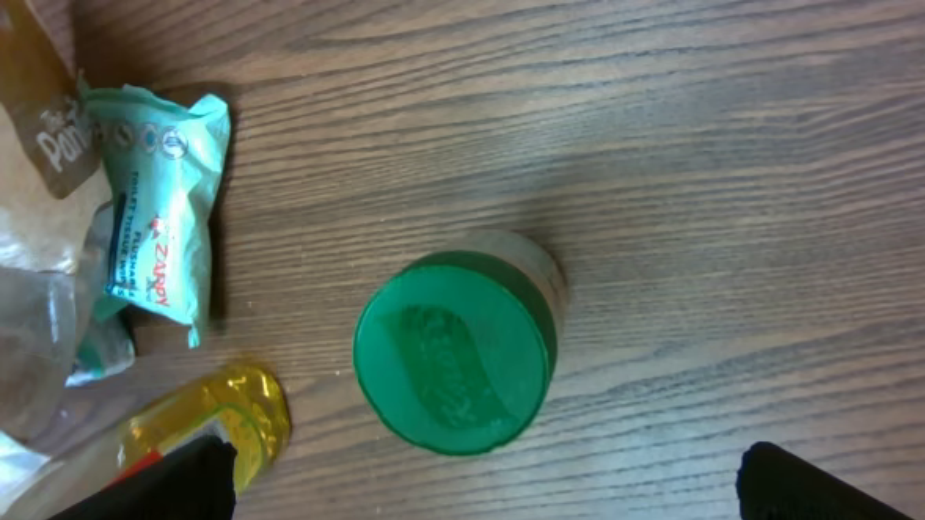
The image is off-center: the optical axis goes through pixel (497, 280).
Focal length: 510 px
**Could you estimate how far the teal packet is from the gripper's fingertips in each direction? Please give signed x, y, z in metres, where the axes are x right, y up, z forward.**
(-0.151, 0.099, 0.134)

